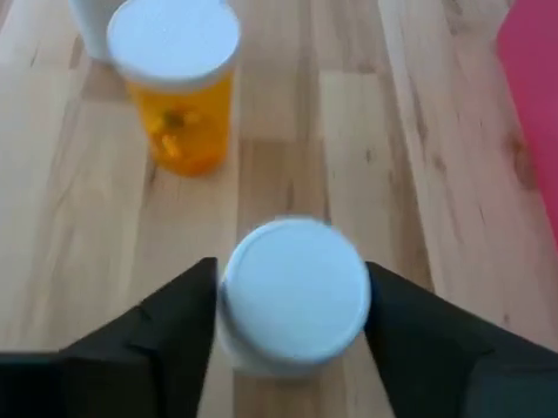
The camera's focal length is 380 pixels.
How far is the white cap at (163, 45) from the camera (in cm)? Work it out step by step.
Actual size ~ 4.3 cm
Endpoints: (108, 45), (237, 45)
Size in pixels = 237 - 108 = 129 px
Distance from the camera = focal length * actual size / size in pixels = 380 * 4.3 / 129 = 12.7 cm
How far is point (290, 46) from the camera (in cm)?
22.3
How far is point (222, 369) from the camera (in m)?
0.147
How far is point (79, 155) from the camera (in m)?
0.181
